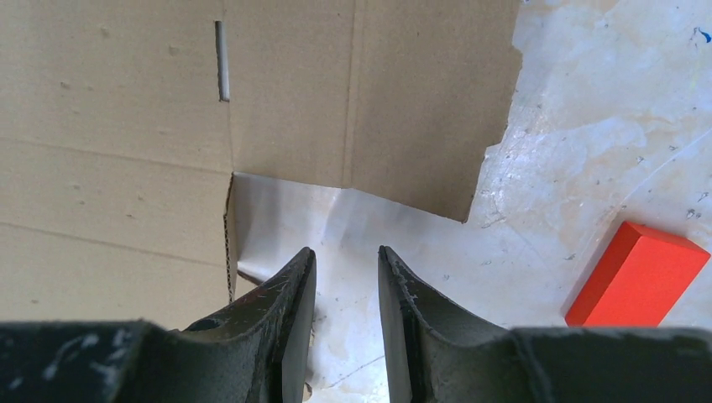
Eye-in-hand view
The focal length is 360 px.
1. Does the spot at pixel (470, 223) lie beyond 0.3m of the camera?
no
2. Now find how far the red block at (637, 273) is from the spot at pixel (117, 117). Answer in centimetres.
22.4cm
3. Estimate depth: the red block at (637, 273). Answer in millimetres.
132mm
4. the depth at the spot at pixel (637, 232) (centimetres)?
12.9cm
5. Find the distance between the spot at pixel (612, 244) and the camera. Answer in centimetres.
14.0cm
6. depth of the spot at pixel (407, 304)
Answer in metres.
0.087m
